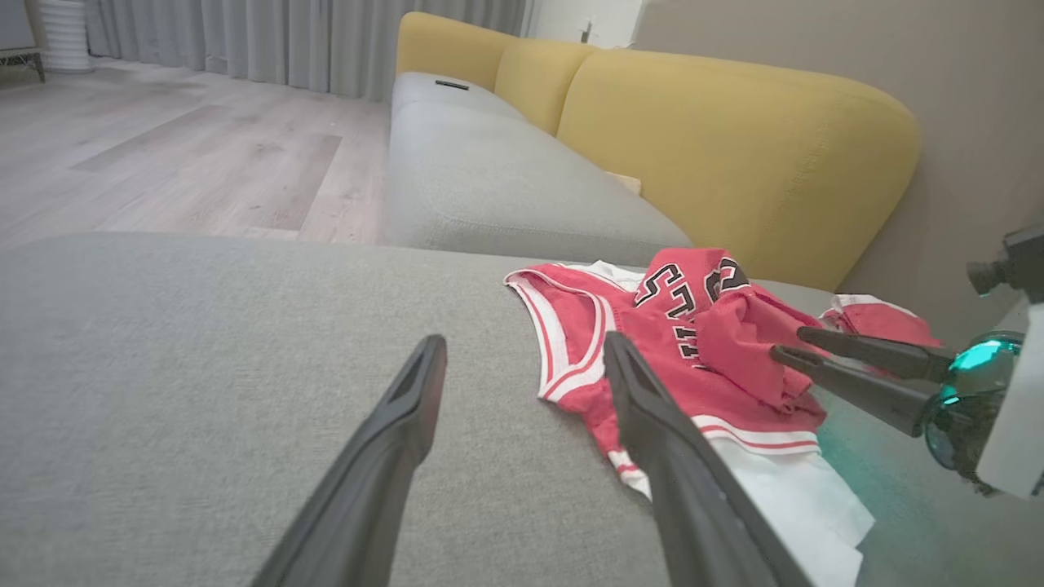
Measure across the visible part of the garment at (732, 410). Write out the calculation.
Actual span ~ 30.6 cm
Endpoints: (541, 265), (870, 515)
Apparent span = sqrt((870 - 541)**2 + (515 - 265)**2) = 413 px
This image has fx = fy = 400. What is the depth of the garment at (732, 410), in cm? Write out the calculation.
Distance = focal length * actual span / apparent span = 400 * 30.6 / 413 = 29.6 cm
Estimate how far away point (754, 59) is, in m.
1.12
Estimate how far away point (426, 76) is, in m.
2.10
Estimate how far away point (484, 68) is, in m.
2.53
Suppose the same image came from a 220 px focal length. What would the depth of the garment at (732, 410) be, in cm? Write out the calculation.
Distance = focal length * actual span / apparent span = 220 * 30.6 / 413 = 16.3 cm
